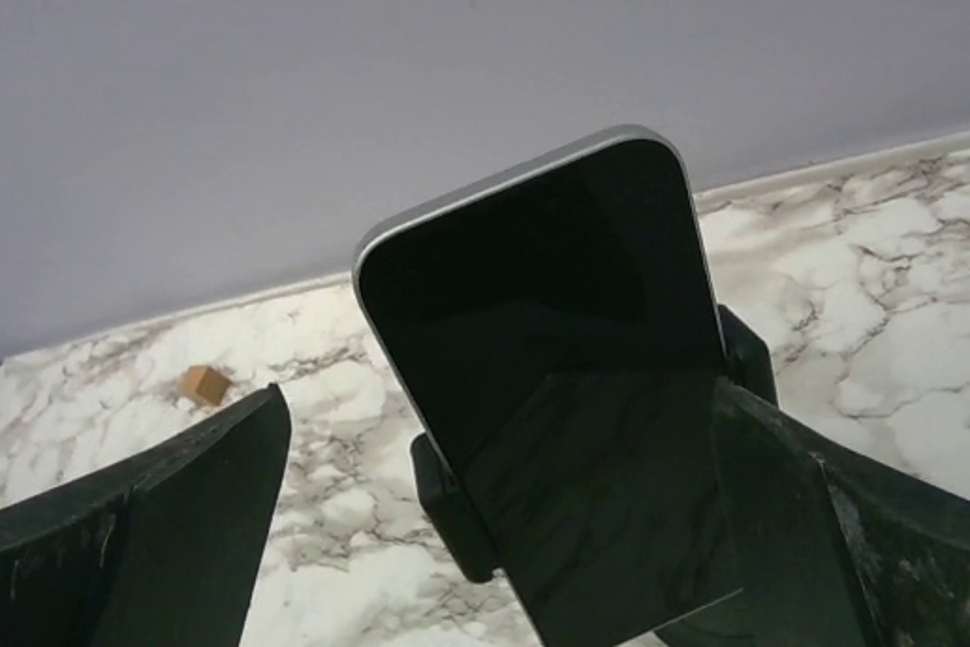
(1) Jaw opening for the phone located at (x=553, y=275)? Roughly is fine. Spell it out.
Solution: Seven centimetres.
